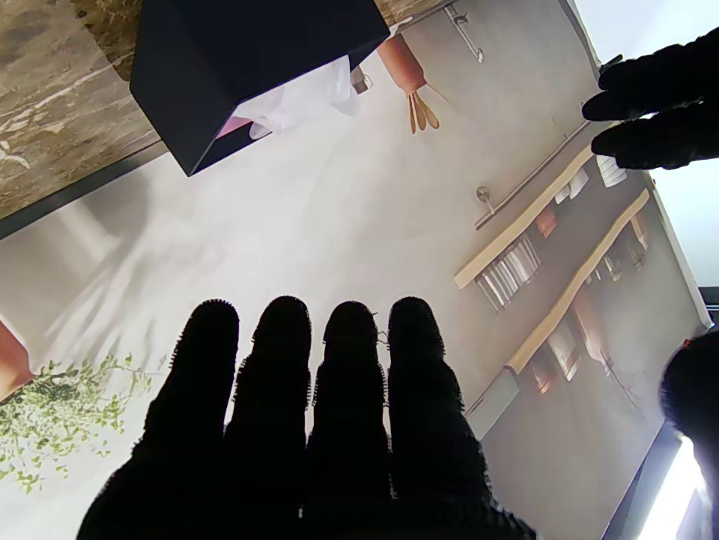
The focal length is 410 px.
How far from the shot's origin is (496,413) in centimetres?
78.4

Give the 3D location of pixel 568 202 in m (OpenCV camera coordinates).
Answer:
(0.462, -0.151, 0.924)

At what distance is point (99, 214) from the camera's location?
0.492 meters

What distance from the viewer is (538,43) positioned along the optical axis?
907 millimetres

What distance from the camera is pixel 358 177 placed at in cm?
68.6

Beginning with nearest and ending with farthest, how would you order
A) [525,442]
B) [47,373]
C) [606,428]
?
1. [47,373]
2. [525,442]
3. [606,428]

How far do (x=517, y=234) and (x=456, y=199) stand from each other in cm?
16.4

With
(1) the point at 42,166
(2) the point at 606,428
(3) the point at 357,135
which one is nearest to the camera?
(1) the point at 42,166

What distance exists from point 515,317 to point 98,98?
0.762 metres

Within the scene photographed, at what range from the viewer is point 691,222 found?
135.0 cm

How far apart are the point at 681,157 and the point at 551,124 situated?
0.779m

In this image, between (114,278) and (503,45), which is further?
(503,45)

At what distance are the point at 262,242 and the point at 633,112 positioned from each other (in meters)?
0.472

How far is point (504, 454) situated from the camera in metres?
0.785

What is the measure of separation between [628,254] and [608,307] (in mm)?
161

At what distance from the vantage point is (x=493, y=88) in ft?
2.735

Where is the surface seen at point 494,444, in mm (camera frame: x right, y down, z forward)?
(252, 326, 777)

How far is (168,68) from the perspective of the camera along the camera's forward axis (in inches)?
9.36

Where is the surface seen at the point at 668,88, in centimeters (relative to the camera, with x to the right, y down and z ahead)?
(18.2, -10.7, 24.5)

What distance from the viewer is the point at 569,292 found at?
91.0 centimetres

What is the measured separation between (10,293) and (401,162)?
587mm

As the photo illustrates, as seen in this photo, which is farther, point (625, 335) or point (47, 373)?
point (625, 335)

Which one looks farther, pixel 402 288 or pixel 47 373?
pixel 402 288
